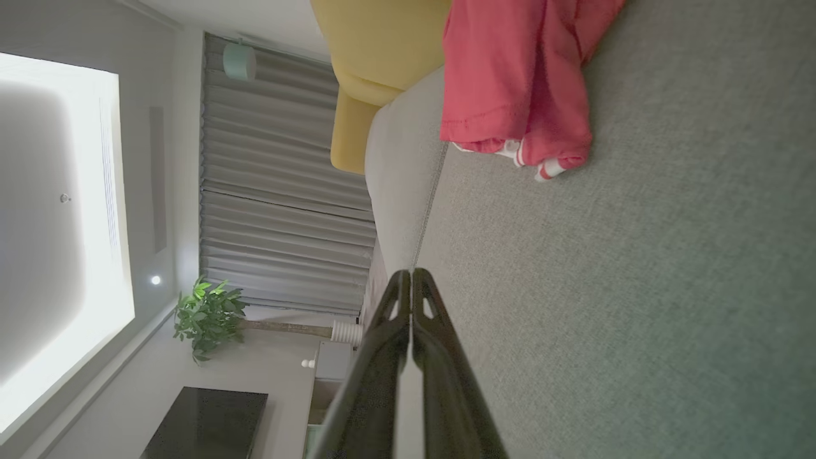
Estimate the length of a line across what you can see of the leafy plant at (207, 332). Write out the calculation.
Physical span: about 74.3 cm
Edges: (205, 361), (212, 287)
Apparent span = sqrt((212 - 205)^2 + (361 - 287)^2) = 74 px
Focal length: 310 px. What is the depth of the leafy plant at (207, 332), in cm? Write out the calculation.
Distance from the camera = focal length * physical span / apparent span = 310 * 74.3 / 74 = 311.3 cm
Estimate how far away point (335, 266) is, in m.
4.062
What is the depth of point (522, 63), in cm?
15.6
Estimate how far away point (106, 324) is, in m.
2.874
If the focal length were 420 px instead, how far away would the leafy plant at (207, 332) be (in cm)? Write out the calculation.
Distance from the camera = focal length * physical span / apparent span = 420 * 74.3 / 74 = 421.7 cm
